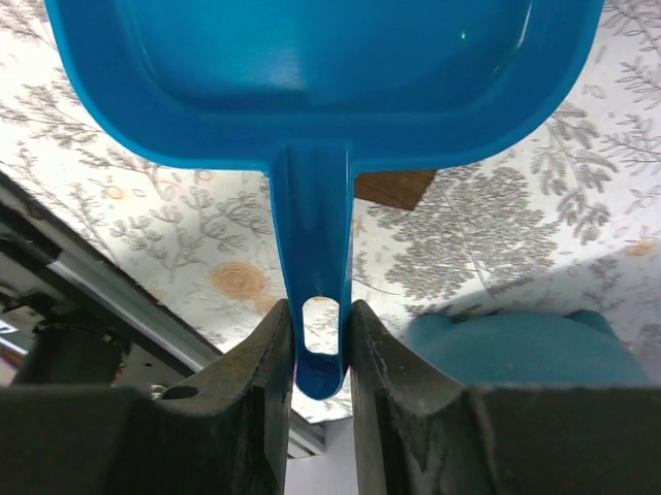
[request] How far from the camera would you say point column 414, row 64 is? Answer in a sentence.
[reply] The photo places point column 414, row 64 at a depth of 11.4 centimeters.
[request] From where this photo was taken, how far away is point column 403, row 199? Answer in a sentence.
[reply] The camera depth at point column 403, row 199 is 23.2 centimeters.
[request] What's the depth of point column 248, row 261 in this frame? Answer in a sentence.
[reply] Point column 248, row 261 has a depth from the camera of 29.0 centimeters.
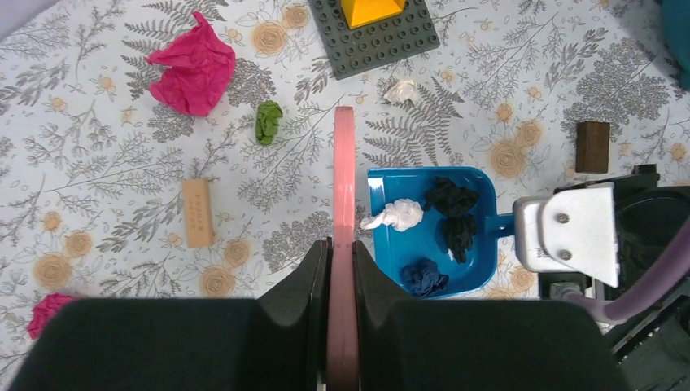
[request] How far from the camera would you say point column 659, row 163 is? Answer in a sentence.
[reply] The photo places point column 659, row 163 at a depth of 42.3 centimeters.
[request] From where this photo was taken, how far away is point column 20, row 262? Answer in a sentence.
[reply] The camera depth at point column 20, row 262 is 38.6 centimeters.
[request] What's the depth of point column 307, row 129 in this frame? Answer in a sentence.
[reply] Point column 307, row 129 has a depth from the camera of 40.6 centimeters.
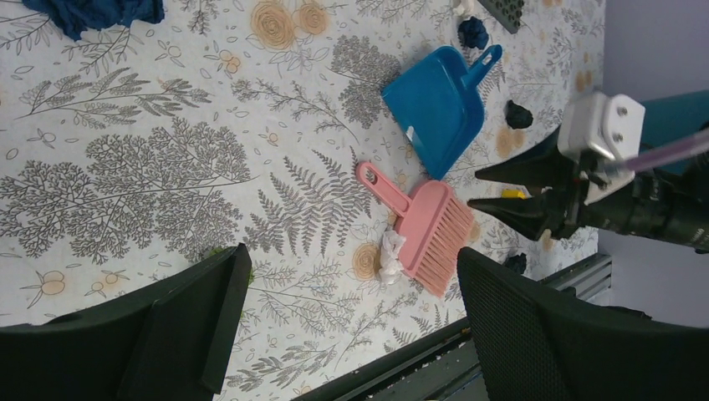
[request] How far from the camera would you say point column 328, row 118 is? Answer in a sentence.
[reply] The photo places point column 328, row 118 at a depth of 33.9 centimeters.
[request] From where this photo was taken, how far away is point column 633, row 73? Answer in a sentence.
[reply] The camera depth at point column 633, row 73 is 73.5 centimeters.
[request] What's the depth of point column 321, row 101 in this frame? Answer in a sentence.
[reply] Point column 321, row 101 has a depth from the camera of 33.3 centimeters.
